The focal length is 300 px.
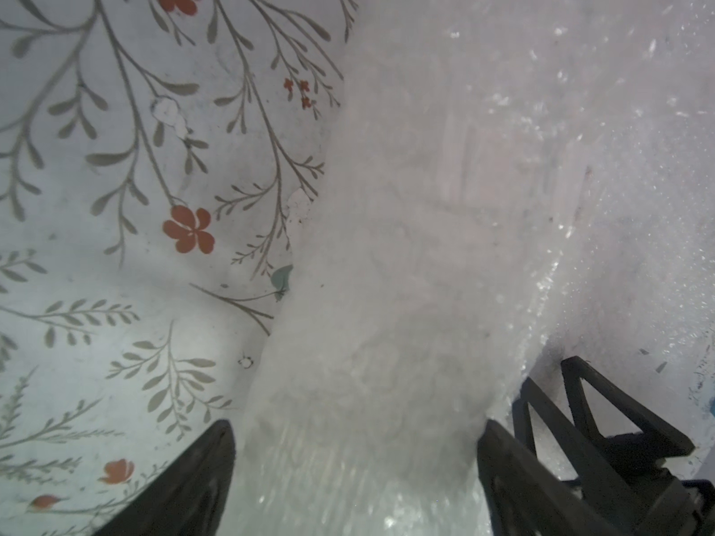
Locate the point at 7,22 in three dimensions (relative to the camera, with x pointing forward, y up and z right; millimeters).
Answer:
(85, 66, -100)

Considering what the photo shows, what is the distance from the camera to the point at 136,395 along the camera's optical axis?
124mm

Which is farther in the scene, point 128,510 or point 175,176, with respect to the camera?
point 175,176

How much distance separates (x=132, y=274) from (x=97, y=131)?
1.84 inches

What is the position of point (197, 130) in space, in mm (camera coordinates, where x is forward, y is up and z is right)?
(109, 47, -58)

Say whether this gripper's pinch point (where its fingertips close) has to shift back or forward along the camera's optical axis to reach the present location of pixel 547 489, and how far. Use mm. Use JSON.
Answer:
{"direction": "back", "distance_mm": 31}

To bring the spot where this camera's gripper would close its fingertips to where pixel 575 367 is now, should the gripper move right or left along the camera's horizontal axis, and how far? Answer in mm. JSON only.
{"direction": "right", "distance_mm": 171}

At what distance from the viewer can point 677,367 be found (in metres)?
0.34

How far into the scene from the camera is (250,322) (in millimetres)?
135

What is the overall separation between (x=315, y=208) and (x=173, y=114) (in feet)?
0.20

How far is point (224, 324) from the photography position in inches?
5.13

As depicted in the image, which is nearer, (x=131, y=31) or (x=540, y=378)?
(x=131, y=31)

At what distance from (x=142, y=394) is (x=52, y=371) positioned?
3.0 centimetres

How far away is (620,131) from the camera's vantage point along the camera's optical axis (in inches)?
7.72

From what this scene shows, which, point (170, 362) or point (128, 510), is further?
point (170, 362)

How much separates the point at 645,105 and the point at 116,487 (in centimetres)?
36.1

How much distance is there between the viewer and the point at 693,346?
1.099 ft

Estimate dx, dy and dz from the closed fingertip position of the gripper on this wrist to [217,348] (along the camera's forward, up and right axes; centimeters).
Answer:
(3.6, 1.7, -6.2)

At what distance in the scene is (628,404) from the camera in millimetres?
212

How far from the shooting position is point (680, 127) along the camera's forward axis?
22.1cm

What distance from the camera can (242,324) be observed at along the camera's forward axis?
0.13 meters

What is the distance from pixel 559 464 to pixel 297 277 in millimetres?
311

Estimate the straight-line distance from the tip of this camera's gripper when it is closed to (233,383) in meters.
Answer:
0.07

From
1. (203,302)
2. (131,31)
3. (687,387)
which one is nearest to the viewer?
(131,31)

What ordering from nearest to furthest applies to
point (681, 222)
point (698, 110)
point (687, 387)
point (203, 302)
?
point (203, 302) < point (698, 110) < point (681, 222) < point (687, 387)

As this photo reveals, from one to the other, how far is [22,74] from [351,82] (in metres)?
0.10

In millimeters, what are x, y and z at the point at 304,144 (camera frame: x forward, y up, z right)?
(124, 48, -22)
